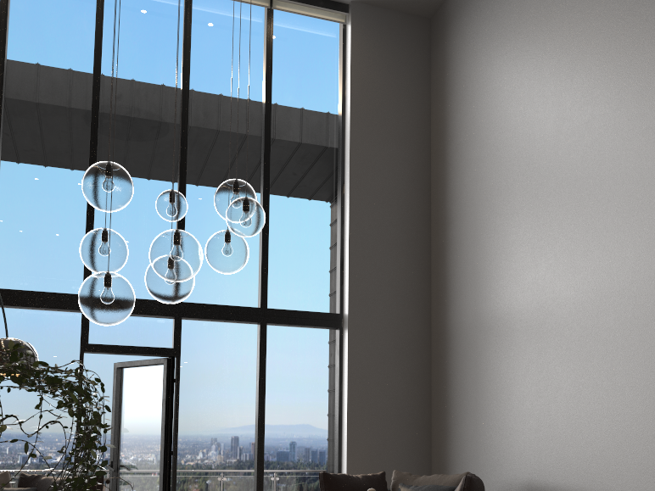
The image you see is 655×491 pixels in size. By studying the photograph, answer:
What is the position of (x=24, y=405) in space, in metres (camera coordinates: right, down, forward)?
(-2.81, 1.48, 6.82)

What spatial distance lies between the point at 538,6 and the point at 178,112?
363 centimetres

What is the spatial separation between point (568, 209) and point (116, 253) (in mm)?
3587

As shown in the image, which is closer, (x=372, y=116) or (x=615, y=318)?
(x=615, y=318)

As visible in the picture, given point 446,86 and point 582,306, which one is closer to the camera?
point 582,306

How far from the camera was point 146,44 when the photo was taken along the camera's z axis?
810cm

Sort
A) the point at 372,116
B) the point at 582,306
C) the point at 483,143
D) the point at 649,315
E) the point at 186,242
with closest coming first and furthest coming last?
1. the point at 186,242
2. the point at 649,315
3. the point at 582,306
4. the point at 483,143
5. the point at 372,116

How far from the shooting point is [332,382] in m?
7.77

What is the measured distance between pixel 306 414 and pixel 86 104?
148 inches

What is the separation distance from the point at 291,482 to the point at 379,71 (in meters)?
4.55

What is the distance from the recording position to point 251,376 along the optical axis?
753 cm

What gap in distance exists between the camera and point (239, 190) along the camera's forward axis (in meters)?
3.82

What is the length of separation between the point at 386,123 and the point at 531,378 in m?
3.56

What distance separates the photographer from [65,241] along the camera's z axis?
7333mm

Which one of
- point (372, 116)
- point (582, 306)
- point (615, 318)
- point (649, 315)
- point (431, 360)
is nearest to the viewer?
point (649, 315)

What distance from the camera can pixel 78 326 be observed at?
7153 mm

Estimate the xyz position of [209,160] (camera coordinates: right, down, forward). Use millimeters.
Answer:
(-1210, -854, 7989)

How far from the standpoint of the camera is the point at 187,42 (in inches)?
320

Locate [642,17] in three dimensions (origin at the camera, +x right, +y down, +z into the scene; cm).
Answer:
(216, -154, 536)

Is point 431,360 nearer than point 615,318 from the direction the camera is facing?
No

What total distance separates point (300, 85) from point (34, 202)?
307cm

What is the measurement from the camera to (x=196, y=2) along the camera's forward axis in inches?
331

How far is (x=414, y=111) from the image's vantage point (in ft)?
28.2
